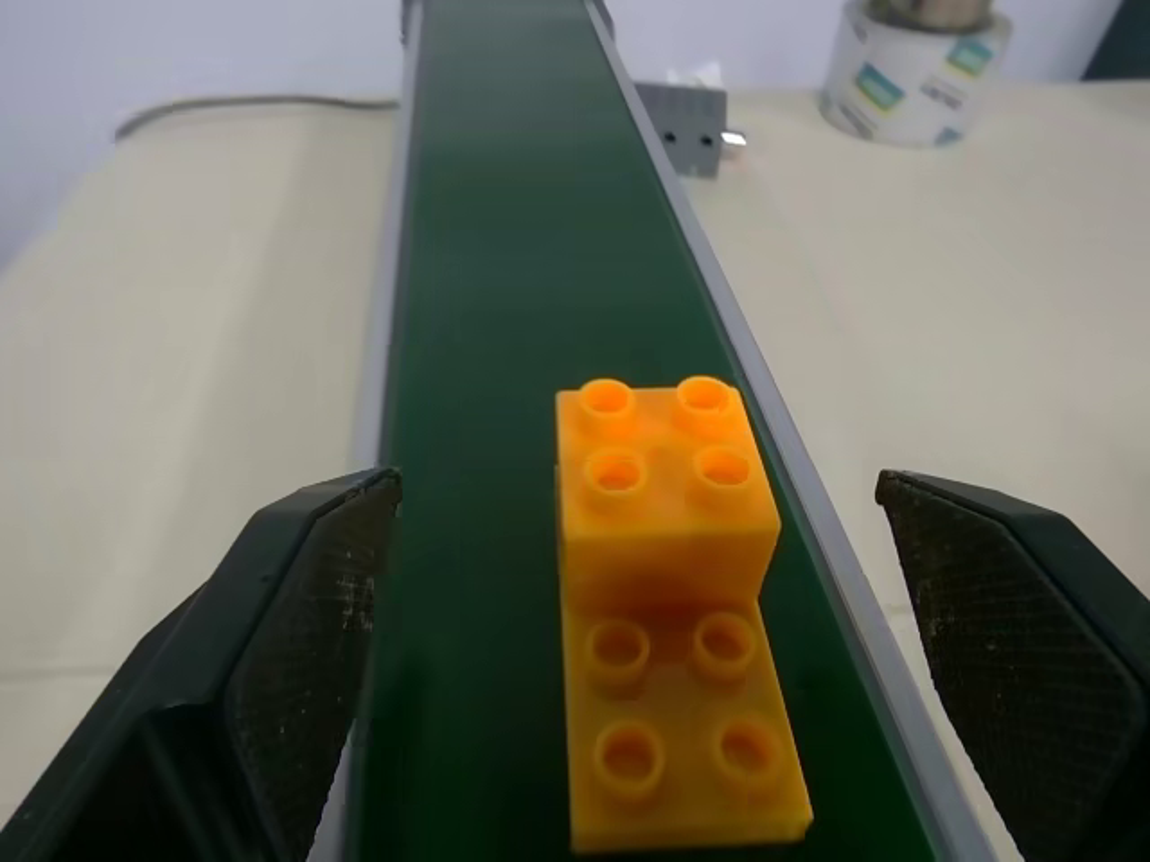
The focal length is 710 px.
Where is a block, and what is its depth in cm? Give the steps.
Location: (674, 595)
Opposite edges: (563, 617), (758, 609)
Apparent span = √((758 − 563)² + (617 − 609)²) = 195 px
Real span ≈ 2.6 cm
Depth = focal length × real span / apparent span = 710 × 2.6 / 195 = 9.5 cm
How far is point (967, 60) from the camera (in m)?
0.40
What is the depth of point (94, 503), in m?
0.22
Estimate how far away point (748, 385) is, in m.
0.16
